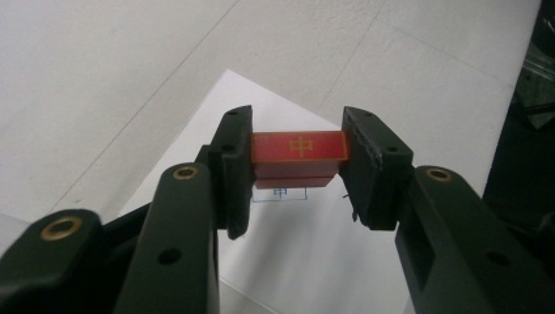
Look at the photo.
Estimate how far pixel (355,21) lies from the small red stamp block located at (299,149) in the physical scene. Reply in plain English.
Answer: Somewhere around 150 millimeters.
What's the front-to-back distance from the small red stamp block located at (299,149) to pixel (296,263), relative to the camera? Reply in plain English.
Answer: 41 millimeters, approximately.
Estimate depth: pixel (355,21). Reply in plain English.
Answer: About 205 millimeters from the camera.
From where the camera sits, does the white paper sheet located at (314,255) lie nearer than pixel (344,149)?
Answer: no
